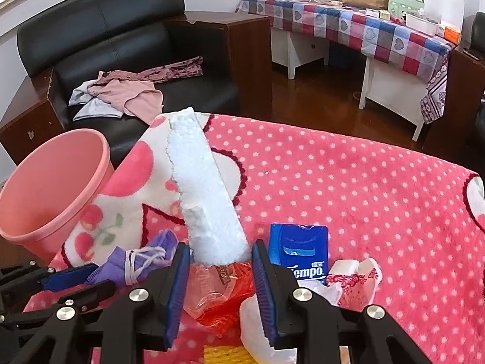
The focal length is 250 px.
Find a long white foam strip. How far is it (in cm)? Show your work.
Location: (203, 193)
Endpoints: (180, 195), (224, 182)
Size in the image = sqrt((224 - 180)^2 + (195 - 182)^2) = 46 px
Real size ≈ 2.6 cm
Distance = focal length * real size / size in the image = 250 * 2.6 / 46 = 14.1 cm
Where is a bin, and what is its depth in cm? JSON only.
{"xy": [53, 193], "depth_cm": 41.0}
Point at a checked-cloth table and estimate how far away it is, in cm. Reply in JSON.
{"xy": [360, 27], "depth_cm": 85.6}
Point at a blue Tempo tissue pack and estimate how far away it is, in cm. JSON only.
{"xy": [300, 249], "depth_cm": 19.5}
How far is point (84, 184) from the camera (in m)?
0.444
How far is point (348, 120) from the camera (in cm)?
114.3
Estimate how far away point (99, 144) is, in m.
0.357
